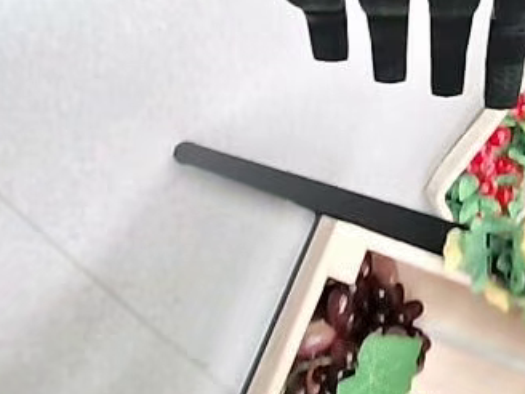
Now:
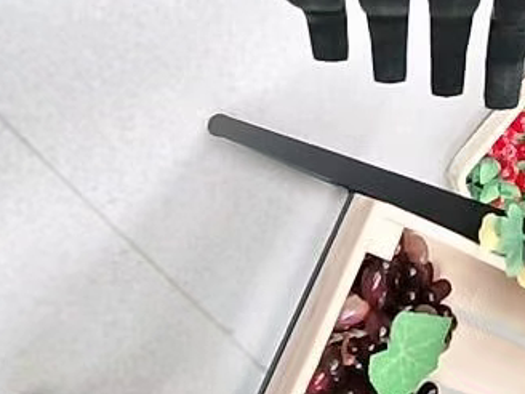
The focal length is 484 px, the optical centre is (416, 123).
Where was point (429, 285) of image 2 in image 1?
[400, 307]
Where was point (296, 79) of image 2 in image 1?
[267, 104]
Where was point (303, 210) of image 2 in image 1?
[276, 237]
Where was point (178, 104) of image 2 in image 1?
[142, 133]
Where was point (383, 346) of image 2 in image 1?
[350, 373]
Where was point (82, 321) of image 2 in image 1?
[45, 363]
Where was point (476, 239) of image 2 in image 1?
[442, 257]
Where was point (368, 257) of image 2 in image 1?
[330, 281]
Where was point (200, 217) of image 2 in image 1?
[169, 247]
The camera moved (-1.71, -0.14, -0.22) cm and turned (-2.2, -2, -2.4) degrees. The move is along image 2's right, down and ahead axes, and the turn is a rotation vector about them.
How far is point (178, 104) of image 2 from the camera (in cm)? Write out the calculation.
Match in image 1: (142, 133)
Lens distortion: small
Without the rotation = (142, 133) rotated by (2.2, 2, 2.4) degrees = (164, 103)
Disparity in x = 164 - 178 = -14 px
Pixels from centre = 164 - 416 = -252 px
Depth = (focal length × move right - pixels from centre × move ahead) / disparity = (484 × (-1.71) - (-252) × (-0.22)) / (-14) = (-827.64 - 55.44) / (-14) = -883.08 / (-14) = 63.1 cm
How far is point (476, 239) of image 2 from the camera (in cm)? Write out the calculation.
Match in image 1: (442, 257)
Lens distortion: small
Without the rotation = (442, 257) rotated by (2.2, 2, 2.4) degrees = (453, 239)
Disparity in x = 453 - 476 = -23 px
Pixels from centre = 453 - 416 = 37 px
Depth = (focal length × move right - pixels from centre × move ahead) / disparity = (484 × (-1.71) - 37 × (-0.22)) / (-23) = (-827.64 - (-8.14)) / (-23) = -819.5 / (-23) = 35.6 cm
